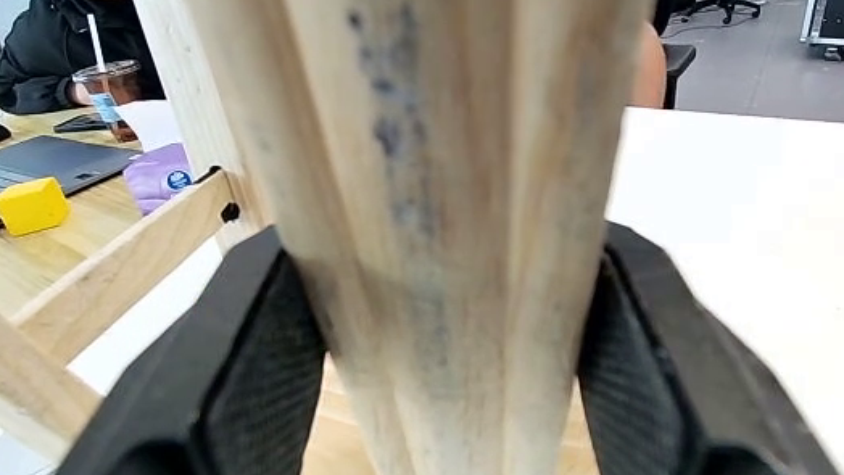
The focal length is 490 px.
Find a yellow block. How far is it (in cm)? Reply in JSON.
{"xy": [31, 206], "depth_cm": 47.6}
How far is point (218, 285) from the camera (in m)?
0.068
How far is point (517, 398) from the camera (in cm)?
7.8
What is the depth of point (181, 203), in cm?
21.4
